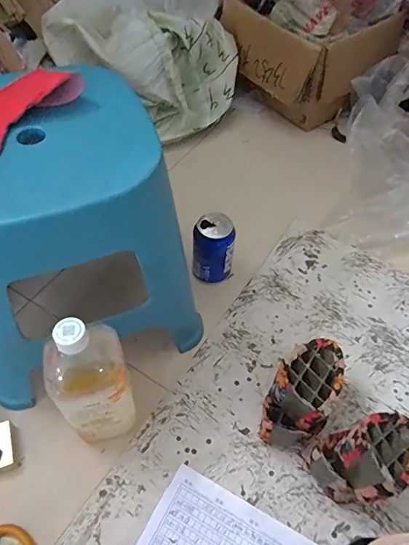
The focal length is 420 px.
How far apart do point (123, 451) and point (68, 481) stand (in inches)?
2.91

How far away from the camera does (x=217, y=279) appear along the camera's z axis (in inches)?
27.21

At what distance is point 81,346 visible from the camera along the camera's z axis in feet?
1.295

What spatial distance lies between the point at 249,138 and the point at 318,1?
291mm

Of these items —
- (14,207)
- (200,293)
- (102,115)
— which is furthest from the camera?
(200,293)

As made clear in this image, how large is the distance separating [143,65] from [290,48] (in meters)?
0.298

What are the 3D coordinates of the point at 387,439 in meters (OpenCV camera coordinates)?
(0.216, 0.198, 0.497)

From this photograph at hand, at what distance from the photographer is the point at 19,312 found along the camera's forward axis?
0.669 m

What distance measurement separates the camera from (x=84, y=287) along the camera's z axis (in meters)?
0.703

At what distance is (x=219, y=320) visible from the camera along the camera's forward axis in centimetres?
66.2

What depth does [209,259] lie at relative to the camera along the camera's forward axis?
65.3cm

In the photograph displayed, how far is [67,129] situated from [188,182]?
17.32 inches

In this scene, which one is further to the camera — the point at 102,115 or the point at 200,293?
the point at 200,293

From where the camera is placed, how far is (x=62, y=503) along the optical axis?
0.507 meters

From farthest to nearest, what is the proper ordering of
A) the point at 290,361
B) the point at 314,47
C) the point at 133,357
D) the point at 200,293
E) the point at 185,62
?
1. the point at 185,62
2. the point at 314,47
3. the point at 200,293
4. the point at 133,357
5. the point at 290,361

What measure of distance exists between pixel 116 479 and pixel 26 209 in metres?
0.353

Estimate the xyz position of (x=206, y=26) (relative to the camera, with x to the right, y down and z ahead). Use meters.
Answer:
(0.004, -0.508, 0.868)

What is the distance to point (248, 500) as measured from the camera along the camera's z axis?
514mm

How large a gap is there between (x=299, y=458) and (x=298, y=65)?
735 mm

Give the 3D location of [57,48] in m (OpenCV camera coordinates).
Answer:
(-0.277, -0.424, 0.794)

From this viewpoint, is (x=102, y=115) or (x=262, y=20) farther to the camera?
(x=262, y=20)

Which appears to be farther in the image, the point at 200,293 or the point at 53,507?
the point at 200,293

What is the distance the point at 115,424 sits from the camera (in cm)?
51.8
